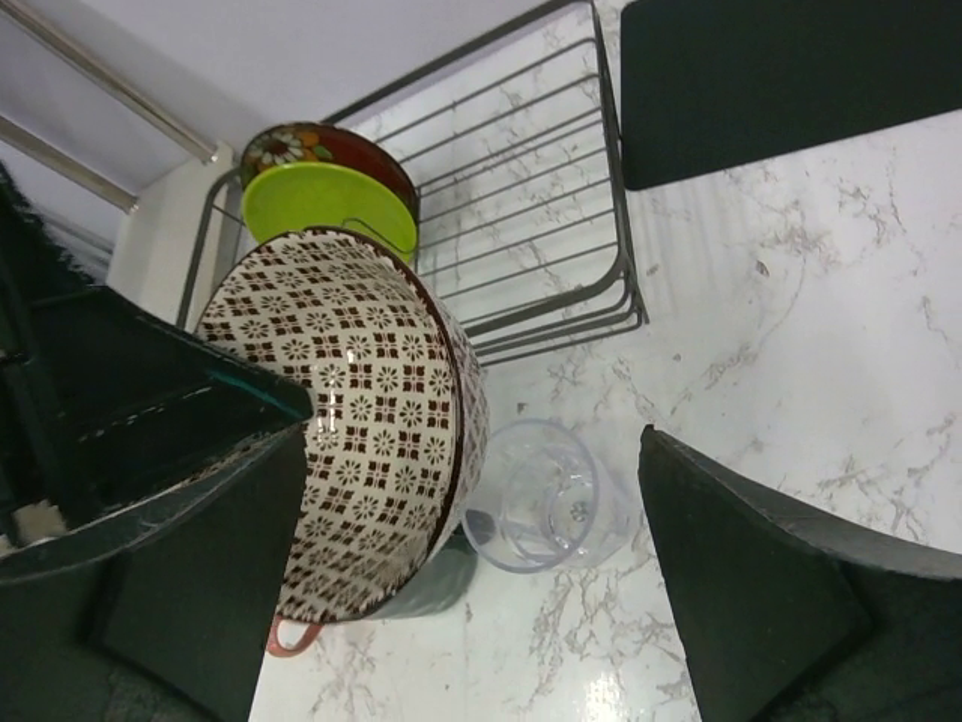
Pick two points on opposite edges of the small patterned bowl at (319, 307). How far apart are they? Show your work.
True size ≈ 11.0 cm
Opposite edges: (304, 232), (404, 582)
Size in pixels = sqrt((404 - 304)^2 + (582 - 232)^2) = 364 px
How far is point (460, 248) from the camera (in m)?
0.536
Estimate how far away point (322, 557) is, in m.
0.193
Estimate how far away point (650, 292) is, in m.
0.424
